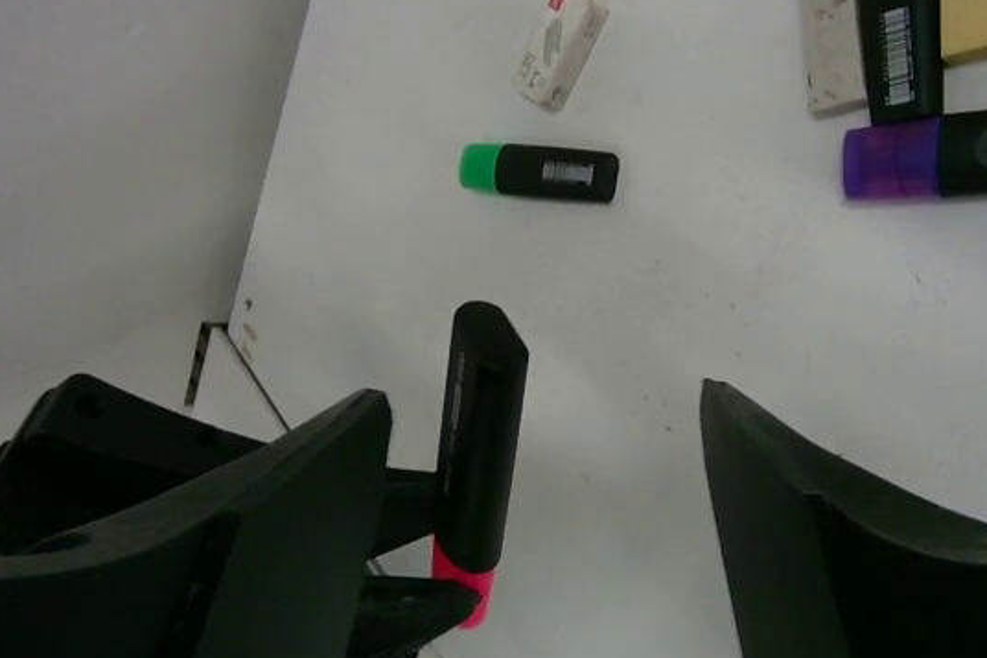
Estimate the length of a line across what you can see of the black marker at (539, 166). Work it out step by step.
Real size ≈ 2.5 cm
Edges: (537, 196), (542, 146)
Size in pixels = √((542 - 537)² + (196 - 146)²) = 50 px
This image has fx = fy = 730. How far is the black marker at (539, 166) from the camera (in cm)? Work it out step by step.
Depth = focal length · real size / size in pixels = 730 · 2.5 / 50 = 36.5 cm
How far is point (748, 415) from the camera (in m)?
0.120
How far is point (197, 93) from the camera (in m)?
0.611
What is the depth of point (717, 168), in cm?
31.0
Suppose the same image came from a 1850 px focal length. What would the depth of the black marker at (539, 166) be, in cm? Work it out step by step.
Depth = focal length · real size / size in pixels = 1850 · 2.5 / 50 = 92.5 cm
